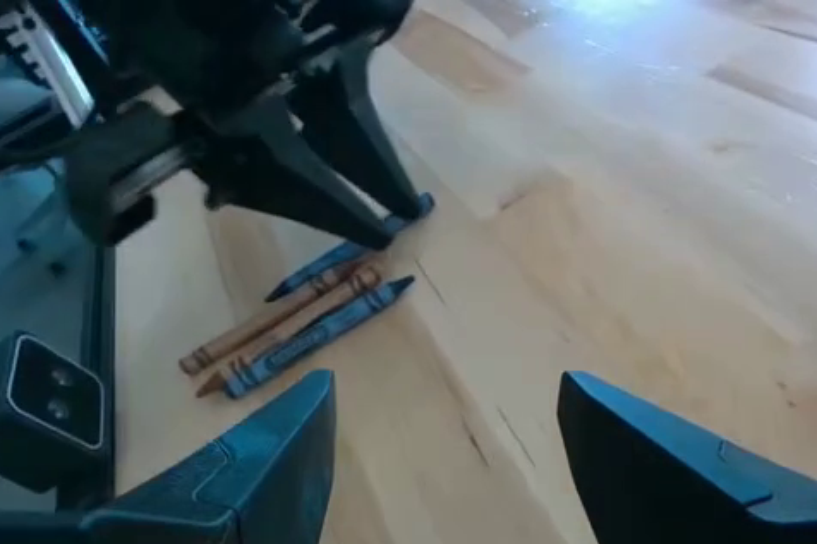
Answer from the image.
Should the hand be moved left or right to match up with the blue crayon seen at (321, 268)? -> Left
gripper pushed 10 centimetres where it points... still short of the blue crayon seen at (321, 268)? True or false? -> True
